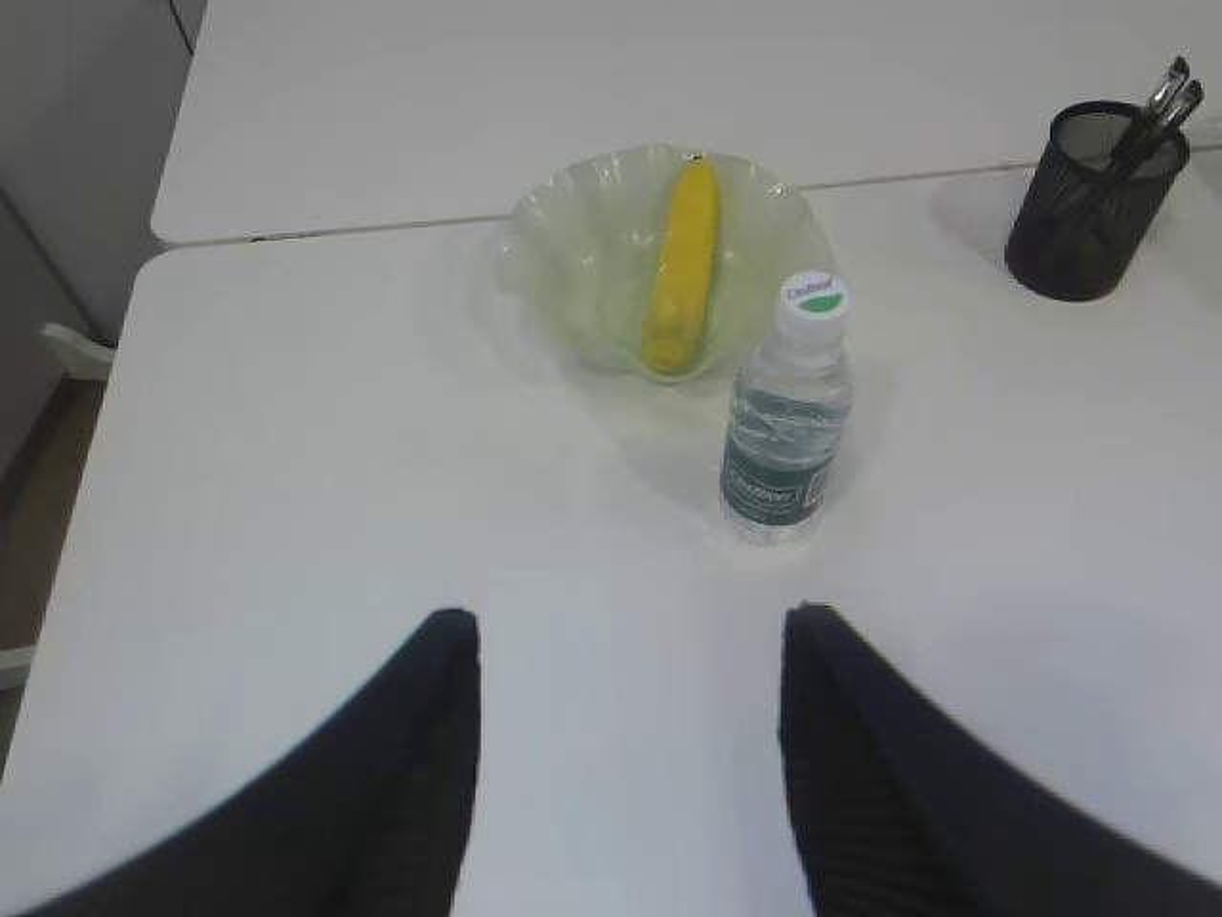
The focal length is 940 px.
Input: Give me the signed offset of the yellow banana from the camera along each of the axes x right, y down, z forward, in cm.
Output: (3.5, -5.4, 54.1)
